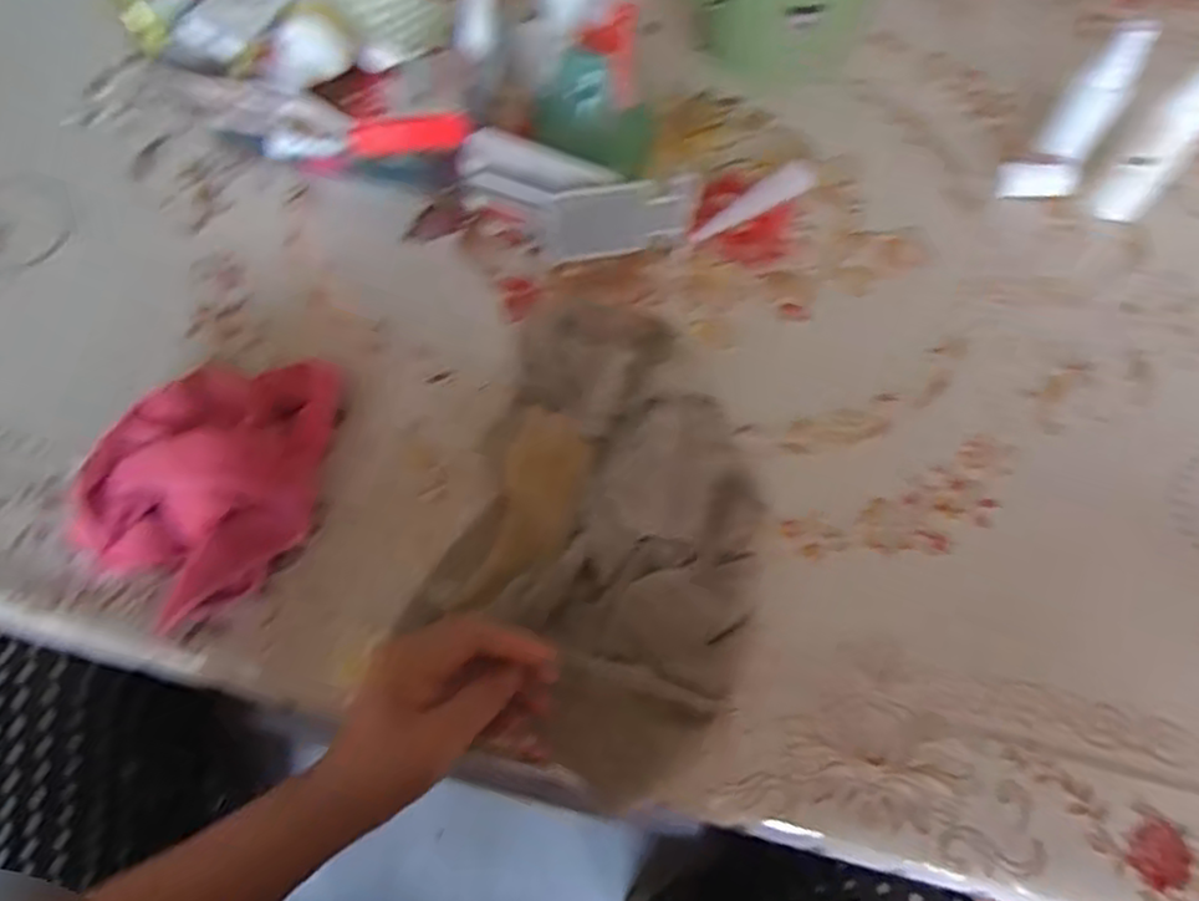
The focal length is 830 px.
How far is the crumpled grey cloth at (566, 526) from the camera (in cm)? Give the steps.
Opposite edges: (573, 301), (622, 808)
True span ≈ 29.9 cm
Span in pixels = sqrt((622 - 573)^2 + (808 - 301)^2) = 509 px
Depth = focal length * true span / span in pixels = 830 * 29.9 / 509 = 48.8 cm
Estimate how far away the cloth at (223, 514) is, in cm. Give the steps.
Opposite edges: (114, 573), (329, 363)
True span ≈ 17.3 cm
Span in pixels = sqrt((329 - 114)^2 + (573 - 363)^2) = 301 px
Depth = focal length * true span / span in pixels = 830 * 17.3 / 301 = 47.7 cm
